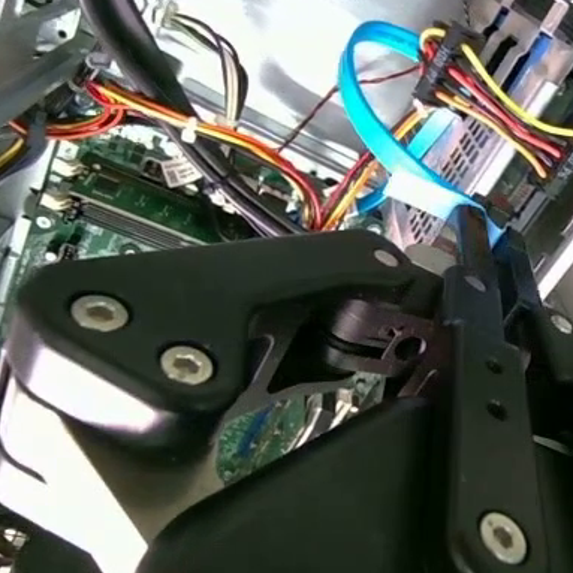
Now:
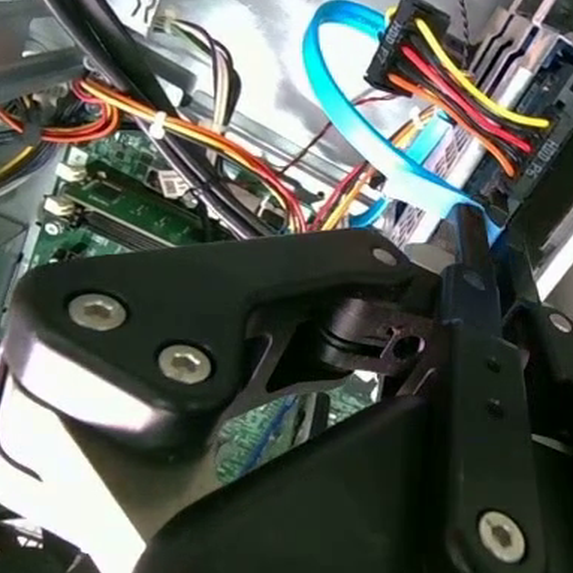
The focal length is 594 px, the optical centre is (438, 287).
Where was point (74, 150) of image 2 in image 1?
[64, 143]
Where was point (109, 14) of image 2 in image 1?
[143, 27]
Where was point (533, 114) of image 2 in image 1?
[557, 122]
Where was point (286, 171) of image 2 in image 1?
[278, 152]
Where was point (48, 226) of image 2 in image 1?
[39, 220]
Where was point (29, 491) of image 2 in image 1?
on the gripper
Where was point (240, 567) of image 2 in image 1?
on the gripper
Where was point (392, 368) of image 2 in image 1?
on the gripper
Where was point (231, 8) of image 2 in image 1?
out of view
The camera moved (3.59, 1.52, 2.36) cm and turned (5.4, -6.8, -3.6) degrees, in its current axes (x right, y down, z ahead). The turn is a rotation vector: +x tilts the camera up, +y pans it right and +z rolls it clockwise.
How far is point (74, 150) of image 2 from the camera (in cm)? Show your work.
In image 1: (64, 143)
Lens distortion: small
With the camera's turn undone = (64, 143) rotated by (-5.4, 6.8, 3.6) degrees = (169, 189)
Parallax in x = 169 - 74 = 95 px
Pixels from centre = 169 - 438 = -269 px
Depth = (focal length * move right - pixels from centre * move ahead) / parallax = (594 * 3.59 - (-269) * 2.36) / 95 = (2132.46 - (-634.84)) / 95 = 2767.3 / 95 = 29.1 cm
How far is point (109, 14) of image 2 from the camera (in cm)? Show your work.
In image 1: (143, 27)
Lens distortion: small
With the camera's turn undone = (143, 27) rotated by (-5.4, 6.8, 3.6) degrees = (248, 87)
Parallax in x = 248 - 109 = 139 px
Pixels from centre = 248 - 438 = -190 px
Depth = (focal length * move right - pixels from centre * move ahead) / parallax = (594 * 3.59 - (-190) * 2.36) / 139 = (2132.46 - (-448.4)) / 139 = 2580.86 / 139 = 18.6 cm
